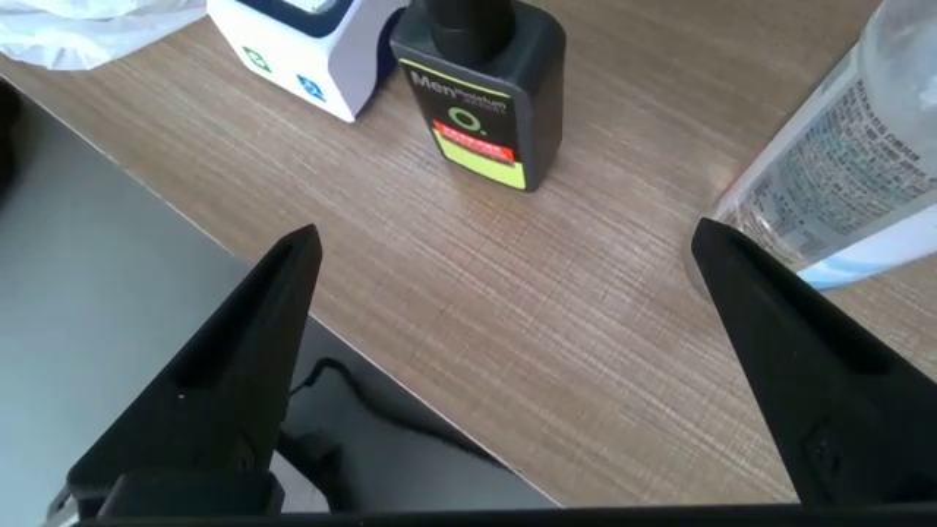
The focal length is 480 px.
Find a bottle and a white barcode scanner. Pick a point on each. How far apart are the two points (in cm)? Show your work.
Bottle: at (479, 49), depth ≈ 16.7 cm
White barcode scanner: at (311, 43), depth ≈ 24.2 cm
Gap across the image ≈ 9.1 cm
Depth gap = 24.2 - 16.7 = 7.5 cm
Total distance = sqrt(gap across the image^2 + depth gap^2) = sqrt(9.1^2 + 7.5^2) = 11.8 cm
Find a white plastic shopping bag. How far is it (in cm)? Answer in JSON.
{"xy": [60, 34], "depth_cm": 31.3}
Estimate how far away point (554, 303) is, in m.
0.247
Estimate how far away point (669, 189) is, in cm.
24.8
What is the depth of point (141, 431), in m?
0.068
